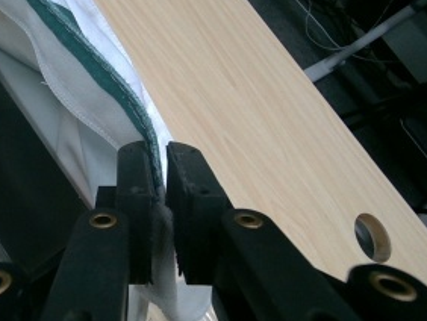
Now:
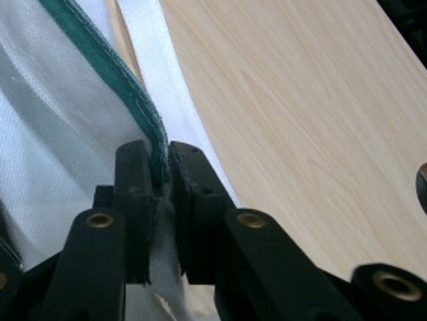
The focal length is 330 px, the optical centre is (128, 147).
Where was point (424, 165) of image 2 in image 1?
[362, 215]
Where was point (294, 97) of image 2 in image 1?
[261, 157]
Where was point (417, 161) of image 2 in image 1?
[355, 211]
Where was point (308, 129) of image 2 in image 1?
[271, 180]
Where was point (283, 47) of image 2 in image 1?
[253, 123]
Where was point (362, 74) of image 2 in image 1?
[312, 146]
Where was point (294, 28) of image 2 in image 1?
[261, 110]
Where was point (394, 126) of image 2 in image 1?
[337, 184]
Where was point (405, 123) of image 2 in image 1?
[345, 183]
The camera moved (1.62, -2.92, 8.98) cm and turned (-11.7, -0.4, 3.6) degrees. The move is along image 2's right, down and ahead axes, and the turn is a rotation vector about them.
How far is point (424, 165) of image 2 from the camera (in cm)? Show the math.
In image 1: (362, 215)
Lens distortion: small
With the camera's turn undone = (362, 215) rotated by (11.7, 0.4, -3.6) degrees = (363, 132)
Disparity in x = 363 - 424 = -61 px
Pixels from centre = 363 - 128 = 235 px
Depth = (focal length × move right - pixels from centre × move ahead) / disparity = (330 × 1.62 - 235 × 8.98) / (-61) = (534.6 - 2110.3) / (-61) = -1575.7 / (-61) = 25.8 cm
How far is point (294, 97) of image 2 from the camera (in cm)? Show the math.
In image 1: (261, 157)
Lens distortion: small
With the camera's turn undone = (261, 157) rotated by (11.7, 0.4, -3.6) degrees = (264, 80)
Disparity in x = 264 - 294 = -30 px
Pixels from centre = 264 - 128 = 136 px
Depth = (focal length × move right - pixels from centre × move ahead) / disparity = (330 × 1.62 - 136 × 8.98) / (-30) = (534.6 - 1221.28) / (-30) = -686.68 / (-30) = 22.9 cm
